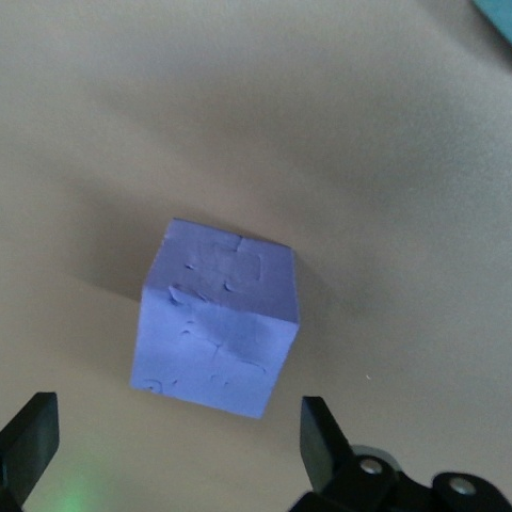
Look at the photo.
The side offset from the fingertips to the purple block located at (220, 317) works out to 1.6cm to the right.
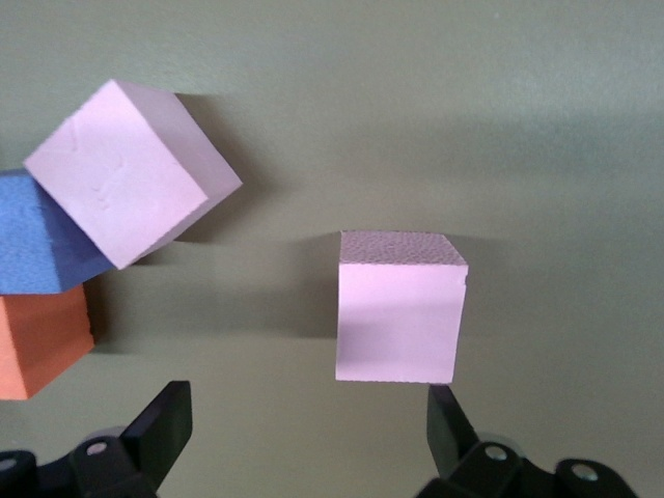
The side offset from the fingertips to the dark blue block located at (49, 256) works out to 12.9cm to the left.
